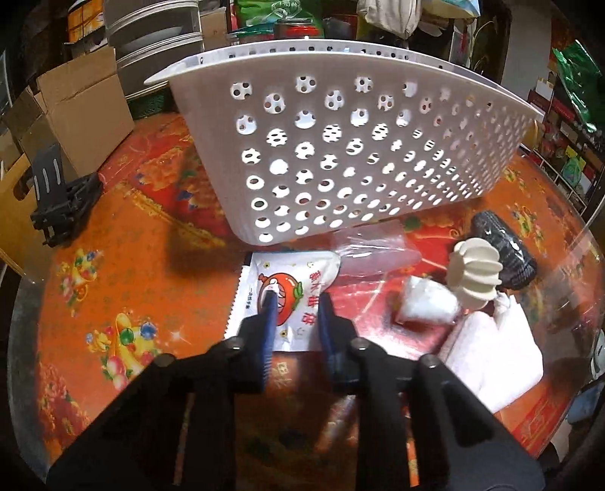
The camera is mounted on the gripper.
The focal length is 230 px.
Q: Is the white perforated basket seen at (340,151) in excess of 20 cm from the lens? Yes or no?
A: no
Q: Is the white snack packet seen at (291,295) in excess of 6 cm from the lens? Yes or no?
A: yes
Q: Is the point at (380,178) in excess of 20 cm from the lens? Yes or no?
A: no
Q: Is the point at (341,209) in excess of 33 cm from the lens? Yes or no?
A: no
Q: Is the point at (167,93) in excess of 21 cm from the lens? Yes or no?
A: yes
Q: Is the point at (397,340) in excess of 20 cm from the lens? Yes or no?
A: no
